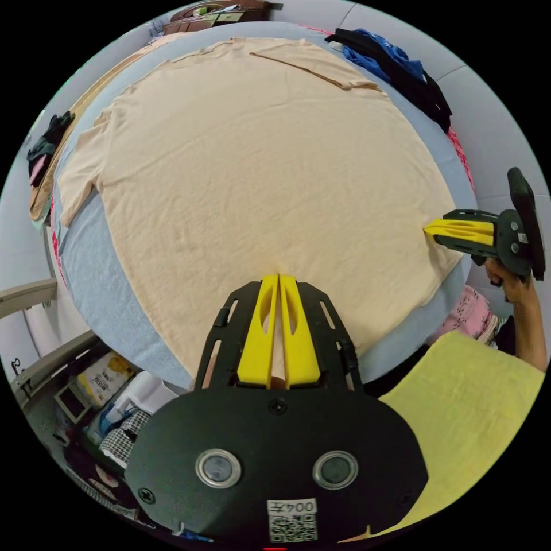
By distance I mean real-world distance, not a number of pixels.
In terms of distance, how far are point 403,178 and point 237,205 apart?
0.307m

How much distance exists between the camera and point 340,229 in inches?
8.24

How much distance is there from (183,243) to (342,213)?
21.9 centimetres

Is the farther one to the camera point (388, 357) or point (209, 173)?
point (388, 357)

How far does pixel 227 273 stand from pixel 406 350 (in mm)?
369

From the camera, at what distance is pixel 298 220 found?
201mm

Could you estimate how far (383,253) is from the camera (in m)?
0.222

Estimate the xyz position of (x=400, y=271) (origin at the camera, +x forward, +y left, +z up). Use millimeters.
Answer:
(231, -211, 16)

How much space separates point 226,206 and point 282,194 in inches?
2.88

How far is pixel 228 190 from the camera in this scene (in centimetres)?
18.2

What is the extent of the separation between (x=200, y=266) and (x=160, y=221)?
0.086 m

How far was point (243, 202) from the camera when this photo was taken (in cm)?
18.7

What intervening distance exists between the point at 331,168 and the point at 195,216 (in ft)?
0.664

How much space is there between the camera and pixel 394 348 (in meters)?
0.246

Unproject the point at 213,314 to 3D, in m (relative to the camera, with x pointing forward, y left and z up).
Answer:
(0.199, 0.085, -0.045)

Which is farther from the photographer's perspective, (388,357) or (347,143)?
(388,357)

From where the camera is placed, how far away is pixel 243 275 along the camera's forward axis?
0.652 feet

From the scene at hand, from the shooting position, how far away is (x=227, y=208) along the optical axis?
0.185 m

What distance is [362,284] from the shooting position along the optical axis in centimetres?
22.4

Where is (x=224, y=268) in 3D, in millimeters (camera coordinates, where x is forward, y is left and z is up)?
(194, 67, 15)
